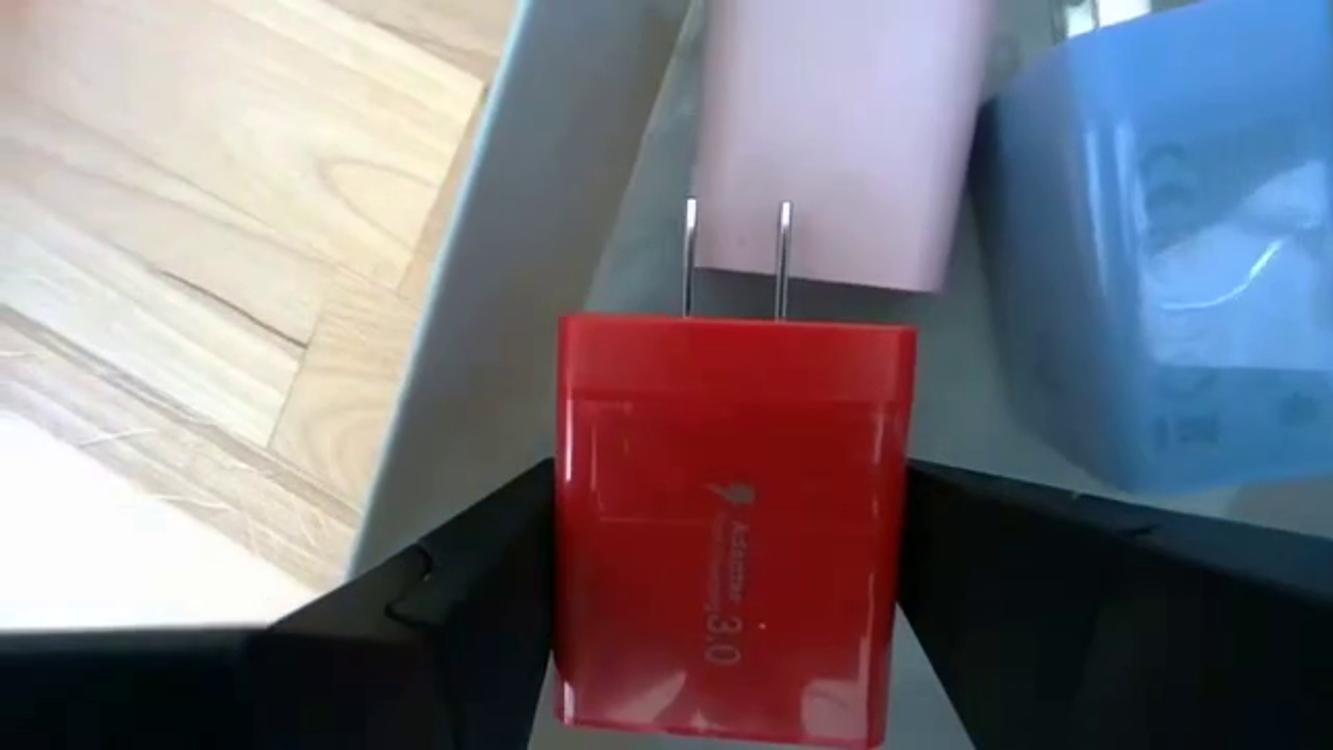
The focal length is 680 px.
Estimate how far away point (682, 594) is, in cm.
8.7
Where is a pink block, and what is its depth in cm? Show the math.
Pixel: (840, 76)
Edge pixels: (701, 126), (969, 147)
Size in pixels = √((969 - 701)² + (147 - 126)²) = 269 px
True size ≈ 4.0 cm
Distance = focal length · true size / size in pixels = 680 · 4.0 / 269 = 10.1 cm
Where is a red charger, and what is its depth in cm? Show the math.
Pixel: (734, 417)
Edge pixels: (557, 457), (902, 482)
Size in pixels = √((902 - 557)² + (482 - 457)²) = 346 px
True size ≈ 4.4 cm
Distance = focal length · true size / size in pixels = 680 · 4.4 / 346 = 8.6 cm
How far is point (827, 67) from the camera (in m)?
0.096
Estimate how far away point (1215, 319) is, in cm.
7.8
